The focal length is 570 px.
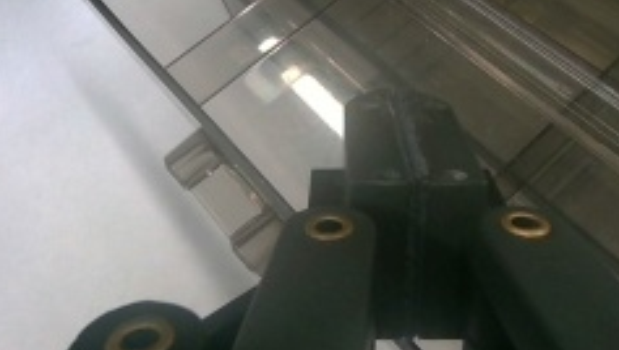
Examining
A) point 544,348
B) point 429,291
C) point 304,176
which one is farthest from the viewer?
point 304,176

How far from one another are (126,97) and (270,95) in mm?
66

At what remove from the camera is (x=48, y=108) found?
259 mm

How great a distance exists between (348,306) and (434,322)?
1.24 inches

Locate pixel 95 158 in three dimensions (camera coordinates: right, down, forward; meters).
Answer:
(-0.087, -0.007, 0.240)

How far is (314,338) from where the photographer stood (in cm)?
5.7

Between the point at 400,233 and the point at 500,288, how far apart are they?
0.02 metres

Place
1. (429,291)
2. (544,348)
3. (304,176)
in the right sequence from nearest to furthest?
(544,348) → (429,291) → (304,176)

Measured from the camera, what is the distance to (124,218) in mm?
224

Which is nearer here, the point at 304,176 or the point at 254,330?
the point at 254,330

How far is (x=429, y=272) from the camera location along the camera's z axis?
8.5 cm

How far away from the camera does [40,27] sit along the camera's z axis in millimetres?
284

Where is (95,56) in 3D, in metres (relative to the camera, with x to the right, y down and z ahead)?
(-0.098, -0.055, 0.267)

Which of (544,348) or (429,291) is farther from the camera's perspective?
(429,291)

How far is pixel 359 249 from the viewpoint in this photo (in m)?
0.07

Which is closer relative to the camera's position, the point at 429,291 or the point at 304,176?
the point at 429,291

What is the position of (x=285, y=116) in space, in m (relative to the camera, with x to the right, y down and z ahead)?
(-0.009, -0.023, 0.226)

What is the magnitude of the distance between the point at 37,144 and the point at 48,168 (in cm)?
1.5

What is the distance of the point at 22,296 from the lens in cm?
21.9

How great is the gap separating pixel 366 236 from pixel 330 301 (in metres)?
0.01

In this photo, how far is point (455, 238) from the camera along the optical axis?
83 millimetres

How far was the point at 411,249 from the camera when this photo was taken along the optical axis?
0.277 feet

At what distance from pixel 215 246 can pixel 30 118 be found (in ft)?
0.37
